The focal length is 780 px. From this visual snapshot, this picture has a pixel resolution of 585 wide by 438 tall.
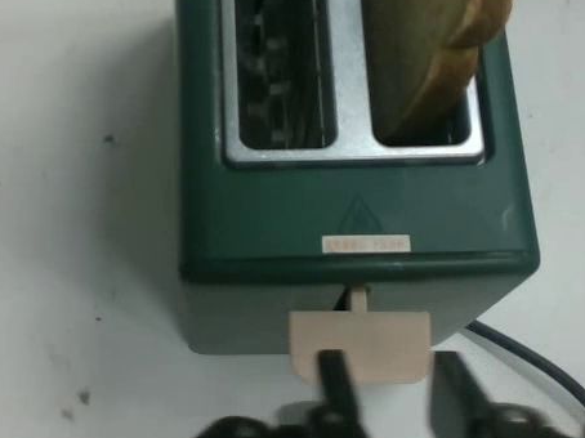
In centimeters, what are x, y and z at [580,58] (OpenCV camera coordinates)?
(17.4, -9.7, 48.9)

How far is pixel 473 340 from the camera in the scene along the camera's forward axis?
1.384ft

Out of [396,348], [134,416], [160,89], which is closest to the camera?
[396,348]

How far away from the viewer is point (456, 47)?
27.7cm

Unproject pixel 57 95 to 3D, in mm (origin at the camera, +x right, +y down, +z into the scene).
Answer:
(-136, -71, 450)

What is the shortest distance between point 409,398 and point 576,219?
14.5cm

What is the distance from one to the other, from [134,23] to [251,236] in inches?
9.89

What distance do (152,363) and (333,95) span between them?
0.616 ft

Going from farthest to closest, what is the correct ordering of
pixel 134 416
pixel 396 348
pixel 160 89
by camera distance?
pixel 160 89
pixel 134 416
pixel 396 348

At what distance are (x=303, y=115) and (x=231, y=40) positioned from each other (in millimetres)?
60

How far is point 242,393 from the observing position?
402mm

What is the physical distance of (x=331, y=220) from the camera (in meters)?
0.271

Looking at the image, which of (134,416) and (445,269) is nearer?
(445,269)

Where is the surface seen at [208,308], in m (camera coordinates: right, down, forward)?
(-0.033, 0.035, 0.298)

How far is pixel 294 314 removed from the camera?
10.69 inches

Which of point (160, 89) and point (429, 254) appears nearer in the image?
point (429, 254)

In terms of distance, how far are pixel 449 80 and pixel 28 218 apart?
9.74 inches

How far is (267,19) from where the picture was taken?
15.44 inches

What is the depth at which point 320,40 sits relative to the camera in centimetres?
30.3

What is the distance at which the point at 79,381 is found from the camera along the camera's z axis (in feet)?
1.300

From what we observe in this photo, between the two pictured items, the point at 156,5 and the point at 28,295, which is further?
the point at 156,5

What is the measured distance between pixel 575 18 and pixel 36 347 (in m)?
0.374

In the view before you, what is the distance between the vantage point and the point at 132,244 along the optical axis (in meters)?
0.424
